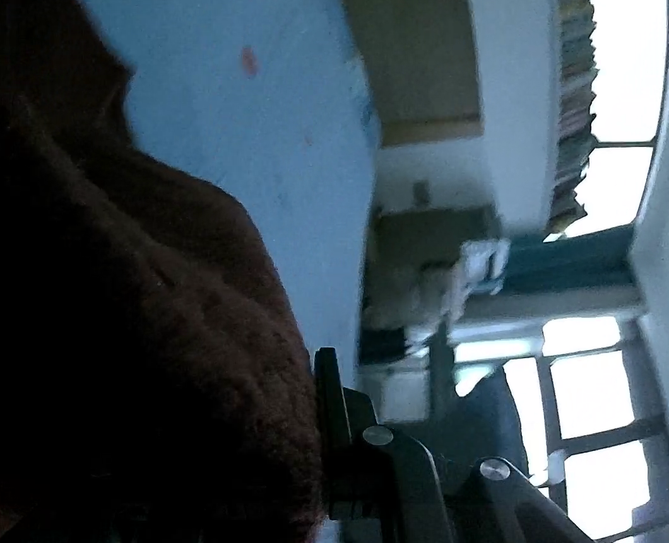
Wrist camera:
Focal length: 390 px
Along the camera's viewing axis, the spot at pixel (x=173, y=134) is 30 centimeters out.
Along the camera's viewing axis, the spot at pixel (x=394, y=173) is 195 centimeters out.
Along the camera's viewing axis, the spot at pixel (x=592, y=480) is 189 centimeters out.
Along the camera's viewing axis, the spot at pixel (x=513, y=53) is 137 centimeters out.
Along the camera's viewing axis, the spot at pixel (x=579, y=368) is 221 centimeters out.
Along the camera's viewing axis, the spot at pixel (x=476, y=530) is 6 centimeters out.
